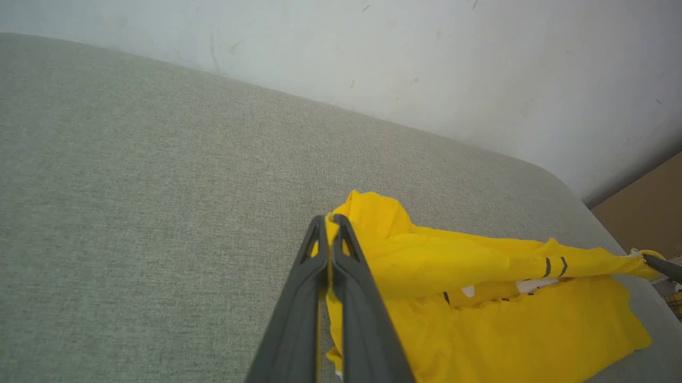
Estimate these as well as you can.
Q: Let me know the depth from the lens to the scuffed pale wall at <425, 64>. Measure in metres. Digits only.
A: 0.526
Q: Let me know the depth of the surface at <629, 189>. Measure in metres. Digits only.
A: 0.860
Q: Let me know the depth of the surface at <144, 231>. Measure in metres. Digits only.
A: 0.181
